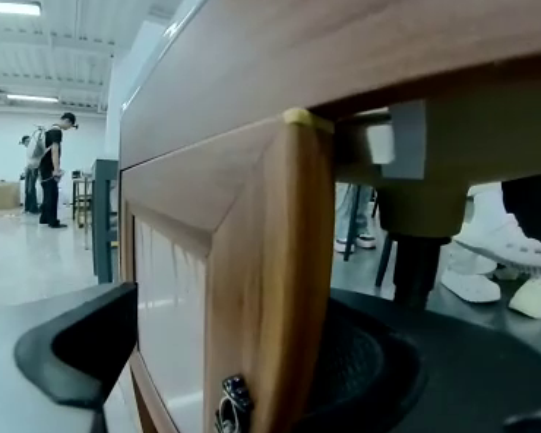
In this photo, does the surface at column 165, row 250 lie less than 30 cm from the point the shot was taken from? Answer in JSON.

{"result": true}

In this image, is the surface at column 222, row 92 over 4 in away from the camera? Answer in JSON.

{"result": false}

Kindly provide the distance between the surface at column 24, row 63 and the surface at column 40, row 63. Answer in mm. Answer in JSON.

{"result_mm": 324}

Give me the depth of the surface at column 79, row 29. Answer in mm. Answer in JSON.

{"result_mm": 1585}

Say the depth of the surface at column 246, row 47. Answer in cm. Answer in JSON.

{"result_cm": 6.7}

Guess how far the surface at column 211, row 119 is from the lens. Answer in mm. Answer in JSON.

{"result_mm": 75}

